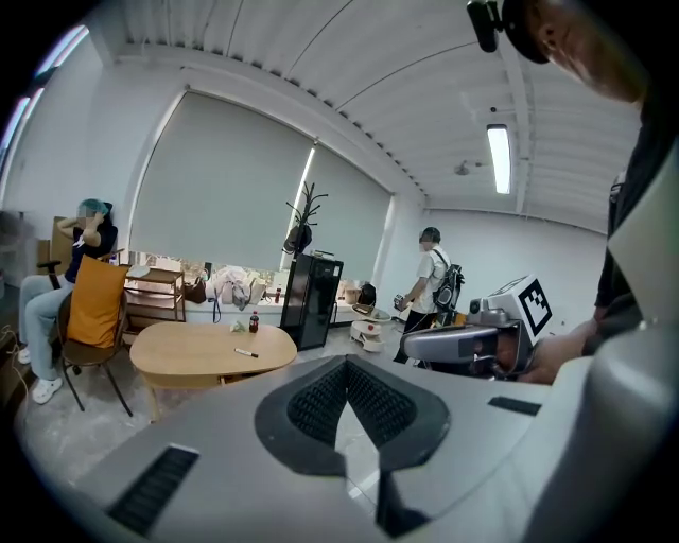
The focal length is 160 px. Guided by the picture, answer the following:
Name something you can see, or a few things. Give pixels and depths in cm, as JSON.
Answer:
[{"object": "table", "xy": [207, 351], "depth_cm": 67.9}]

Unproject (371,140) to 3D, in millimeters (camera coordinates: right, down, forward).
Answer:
(436, -1962, 1938)

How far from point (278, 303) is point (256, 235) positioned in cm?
84.5

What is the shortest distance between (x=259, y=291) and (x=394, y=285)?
97.52 inches

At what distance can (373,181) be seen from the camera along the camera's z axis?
2.512 meters

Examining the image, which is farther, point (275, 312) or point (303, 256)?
point (275, 312)

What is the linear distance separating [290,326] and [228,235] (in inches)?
46.36

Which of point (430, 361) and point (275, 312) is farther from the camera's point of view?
point (275, 312)

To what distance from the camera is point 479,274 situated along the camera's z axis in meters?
2.440

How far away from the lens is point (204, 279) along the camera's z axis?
4.408 ft

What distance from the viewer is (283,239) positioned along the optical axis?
1880 millimetres

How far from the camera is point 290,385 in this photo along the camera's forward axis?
69mm

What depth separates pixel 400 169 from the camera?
2400 millimetres

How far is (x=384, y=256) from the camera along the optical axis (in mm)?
2880

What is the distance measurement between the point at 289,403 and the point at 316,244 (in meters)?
2.124

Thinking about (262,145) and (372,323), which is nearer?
(262,145)

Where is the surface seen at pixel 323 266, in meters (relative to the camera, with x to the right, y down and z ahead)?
(-0.193, -0.069, 1.607)

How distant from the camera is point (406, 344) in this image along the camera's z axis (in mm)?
164
